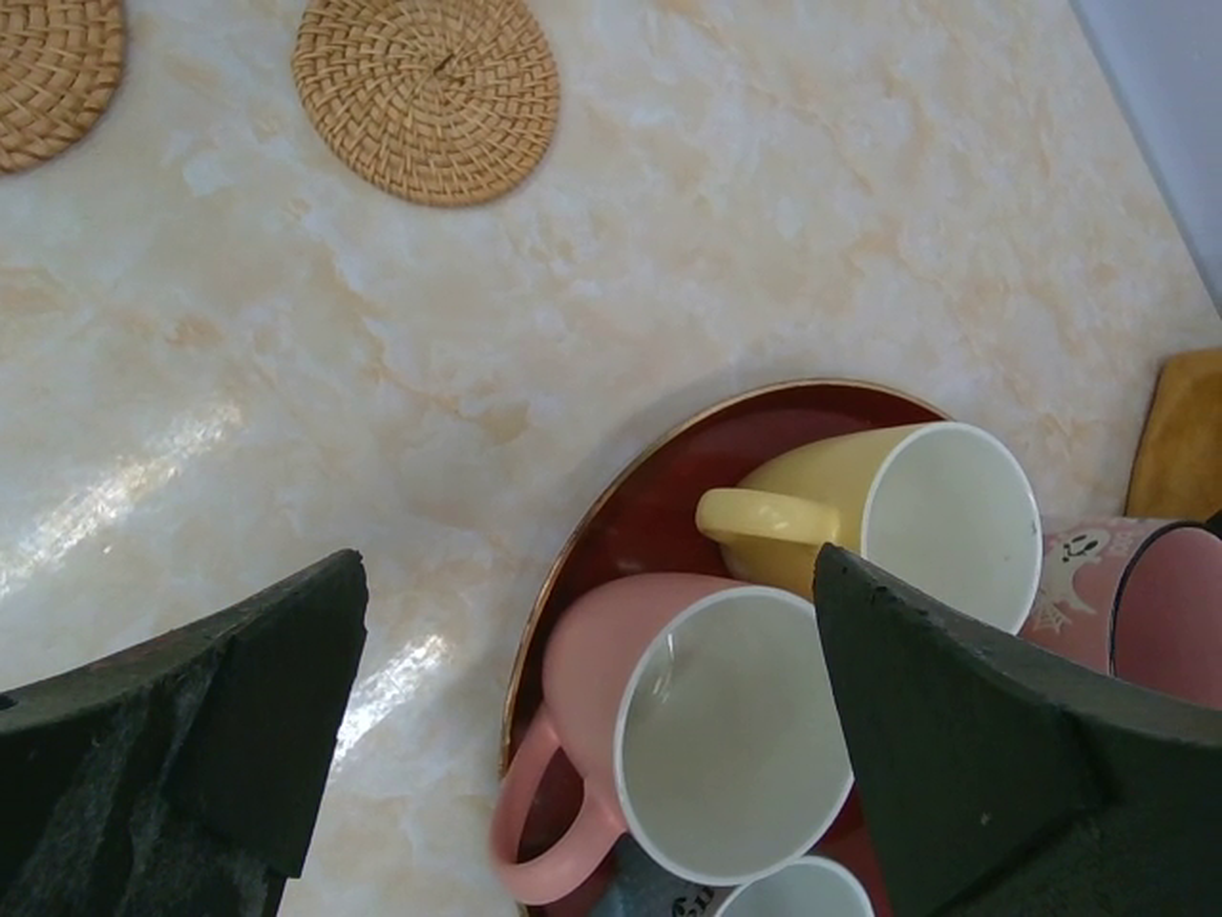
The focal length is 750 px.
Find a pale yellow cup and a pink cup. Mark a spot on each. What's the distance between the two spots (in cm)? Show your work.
Pale yellow cup: pixel (930, 501), depth ≈ 27.7 cm
Pink cup: pixel (1114, 606), depth ≈ 24.8 cm
Difference across the image ≈ 6.0 cm
Depth difference = 27.7 − 24.8 = 2.9 cm
Distance = √(difference across the image² + depth difference²) = √(6.0² + 2.9²) = 6.7 cm
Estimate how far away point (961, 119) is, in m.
0.395
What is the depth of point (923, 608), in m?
0.109
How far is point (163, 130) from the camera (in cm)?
24.9
